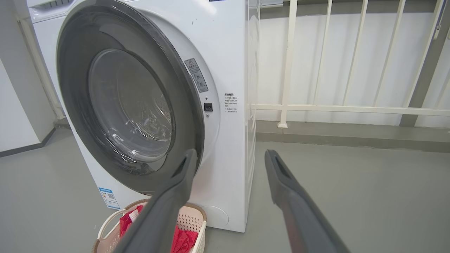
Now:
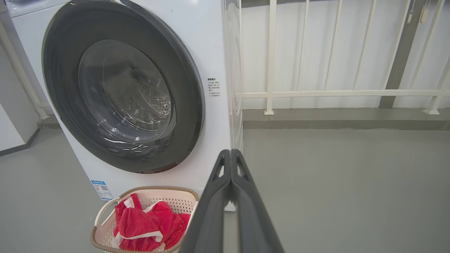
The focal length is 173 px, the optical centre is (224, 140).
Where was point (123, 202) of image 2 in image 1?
[129, 214]
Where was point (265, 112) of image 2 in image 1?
[278, 125]
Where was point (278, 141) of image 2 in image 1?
[292, 156]
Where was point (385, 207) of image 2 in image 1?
[408, 239]
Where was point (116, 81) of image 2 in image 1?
[131, 91]
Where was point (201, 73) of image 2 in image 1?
[218, 87]
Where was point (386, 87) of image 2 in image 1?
[409, 105]
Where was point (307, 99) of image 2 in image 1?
[323, 113]
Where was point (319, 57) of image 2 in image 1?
[337, 71]
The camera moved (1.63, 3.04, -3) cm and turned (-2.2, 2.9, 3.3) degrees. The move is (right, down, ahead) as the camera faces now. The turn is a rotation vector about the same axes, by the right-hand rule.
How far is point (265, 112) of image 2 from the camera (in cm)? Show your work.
Match in image 1: (278, 125)
Lens distortion: small
Without the rotation = (278, 125) rotated by (2.2, -2.9, -3.3) degrees = (268, 116)
Shift in y = 116 - 112 = 4 px, too small to triangulate
Estimated depth ≈ 138.3 cm
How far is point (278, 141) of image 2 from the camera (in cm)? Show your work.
Match in image 1: (292, 156)
Lens distortion: small
Without the rotation = (292, 156) rotated by (2.2, -2.9, -3.3) degrees = (283, 145)
Shift in x = 283 - 278 = 5 px, too small to triangulate
Estimated depth ≈ 115.0 cm
